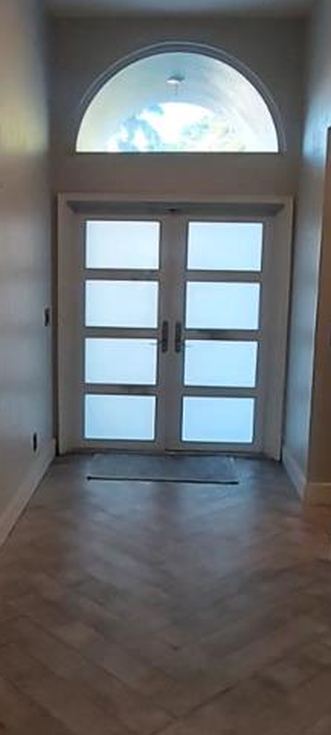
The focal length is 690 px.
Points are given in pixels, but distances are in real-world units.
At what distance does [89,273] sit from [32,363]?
42.4 inches

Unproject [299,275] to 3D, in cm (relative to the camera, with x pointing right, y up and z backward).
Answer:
(88, 61, -459)

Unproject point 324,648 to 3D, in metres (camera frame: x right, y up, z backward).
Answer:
(0.59, -1.06, -2.62)

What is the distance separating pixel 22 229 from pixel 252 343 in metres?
2.00

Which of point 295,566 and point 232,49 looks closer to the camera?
point 295,566

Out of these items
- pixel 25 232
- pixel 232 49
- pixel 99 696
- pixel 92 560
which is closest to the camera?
pixel 99 696

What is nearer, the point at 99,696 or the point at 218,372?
the point at 99,696

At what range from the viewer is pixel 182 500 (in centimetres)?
415

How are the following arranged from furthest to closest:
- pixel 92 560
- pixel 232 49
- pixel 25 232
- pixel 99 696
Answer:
pixel 232 49, pixel 25 232, pixel 92 560, pixel 99 696

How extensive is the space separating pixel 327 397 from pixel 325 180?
1.22 metres

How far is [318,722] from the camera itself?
2.21 meters

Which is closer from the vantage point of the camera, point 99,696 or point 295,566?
point 99,696

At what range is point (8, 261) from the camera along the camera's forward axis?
3.51 m

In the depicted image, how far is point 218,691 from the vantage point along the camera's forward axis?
7.69 ft

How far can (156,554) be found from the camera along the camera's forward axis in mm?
3382

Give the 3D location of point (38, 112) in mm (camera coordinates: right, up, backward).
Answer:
(-785, 1568, -4198)

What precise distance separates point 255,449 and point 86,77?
2.91 metres

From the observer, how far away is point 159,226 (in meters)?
4.93

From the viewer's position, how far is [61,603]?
9.46ft

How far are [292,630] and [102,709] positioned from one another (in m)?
0.87

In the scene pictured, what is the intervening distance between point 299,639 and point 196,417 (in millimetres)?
2623

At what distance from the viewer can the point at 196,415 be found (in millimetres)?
5192

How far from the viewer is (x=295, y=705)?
229 centimetres
